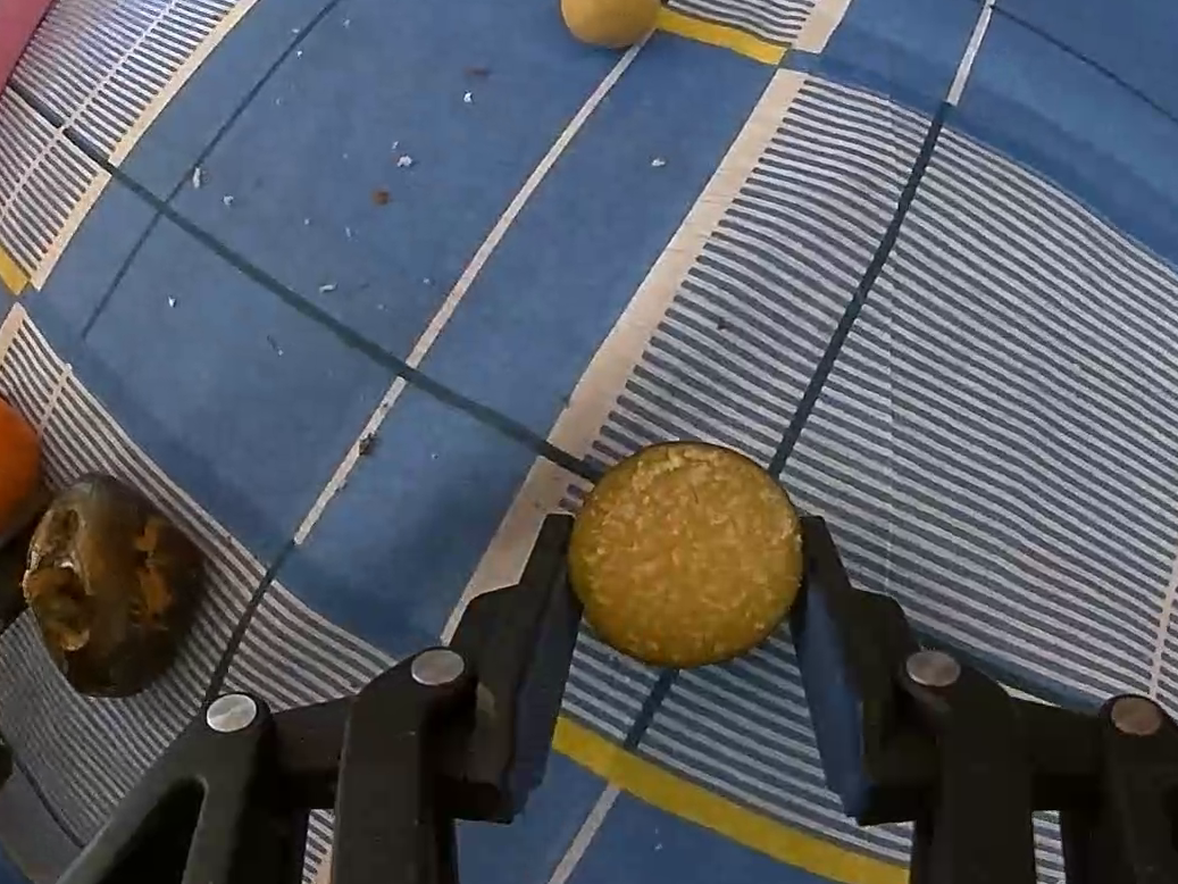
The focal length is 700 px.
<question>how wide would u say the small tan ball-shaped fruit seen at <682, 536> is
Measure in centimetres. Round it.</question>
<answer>Somewhere near 3 centimetres.</answer>
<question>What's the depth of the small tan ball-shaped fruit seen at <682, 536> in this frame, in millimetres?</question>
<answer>Estimated at 100 millimetres.</answer>
